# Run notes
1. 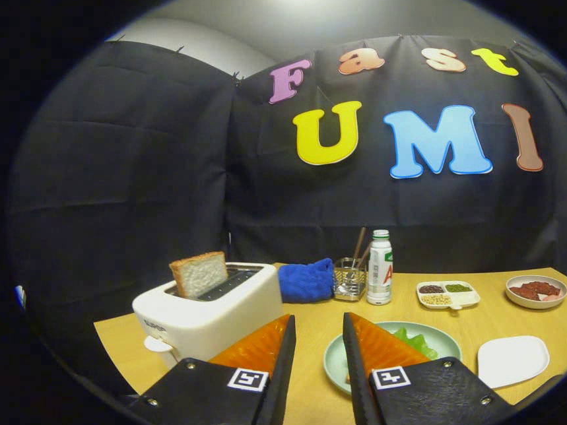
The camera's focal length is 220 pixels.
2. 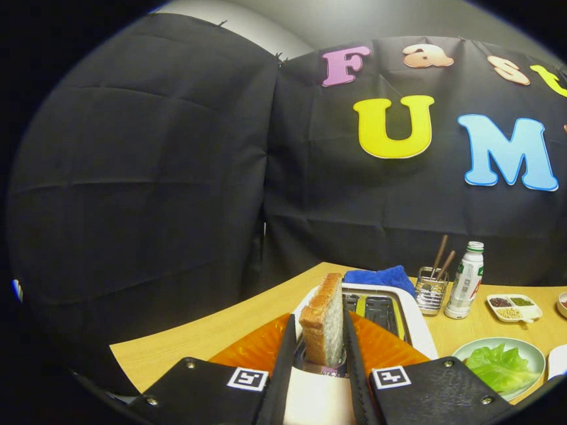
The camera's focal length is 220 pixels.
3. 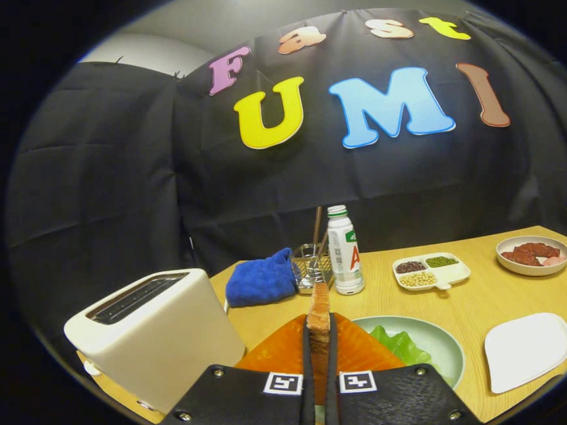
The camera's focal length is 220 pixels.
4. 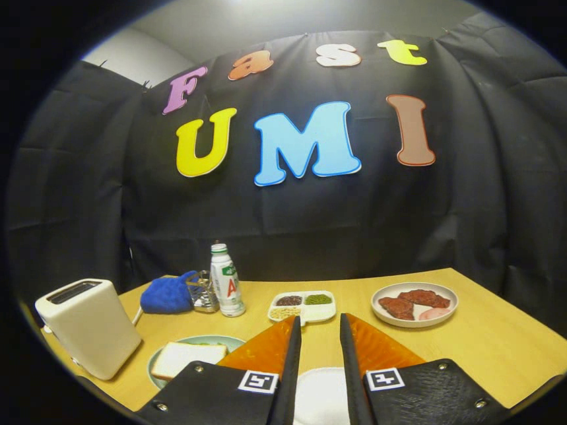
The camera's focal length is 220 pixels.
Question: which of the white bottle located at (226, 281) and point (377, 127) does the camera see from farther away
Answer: Point (377, 127).

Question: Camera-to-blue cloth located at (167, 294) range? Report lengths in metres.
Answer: 0.482 m.

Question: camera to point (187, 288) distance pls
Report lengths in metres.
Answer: 0.505 m.

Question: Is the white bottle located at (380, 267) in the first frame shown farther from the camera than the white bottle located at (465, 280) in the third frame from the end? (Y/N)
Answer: Y.

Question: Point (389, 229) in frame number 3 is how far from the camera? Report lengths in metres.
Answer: 0.574 m.

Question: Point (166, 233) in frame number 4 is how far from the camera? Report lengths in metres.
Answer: 0.821 m.

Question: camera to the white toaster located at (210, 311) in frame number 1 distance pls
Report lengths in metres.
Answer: 0.172 m.

